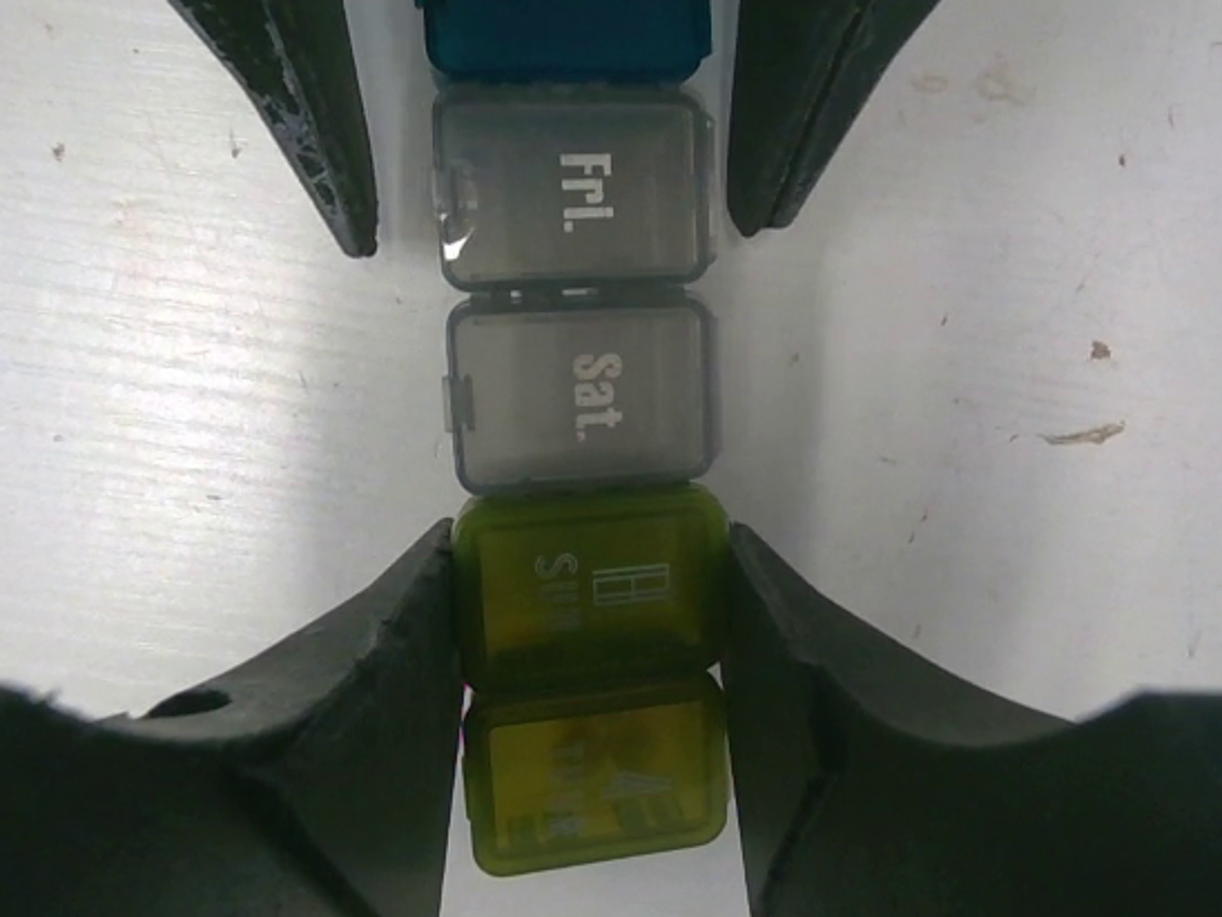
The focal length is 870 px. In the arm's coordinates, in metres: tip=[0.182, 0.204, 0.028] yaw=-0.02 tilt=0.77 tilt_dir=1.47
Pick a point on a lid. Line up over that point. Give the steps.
Lid: pixel (580, 186)
Where the gripper would land: (597, 541)
Offset right in the picture ≈ -0.003 m
Offset up in the picture ≈ 0.056 m
Picture right, in the arm's axes = (cos(yaw), sin(yaw)) = (cos(-0.02), sin(-0.02)) = (1.000, -0.020)
Picture up, in the arm's axes = (-sin(yaw), cos(yaw)) = (0.020, 1.000)
Move = offset right × picture right + offset up × picture up = -0.003 × (1.000, -0.020) + 0.056 × (0.020, 1.000) = (-0.002, 0.056) m
Goal = tip + move = (0.182, 0.204) + (-0.002, 0.056) = (0.180, 0.260) m
Length of the move = √((-0.002)² + 0.056²) = 0.056 m
Already lined up (within 0.02 m)? 0.056 ≥ 0.02, so no
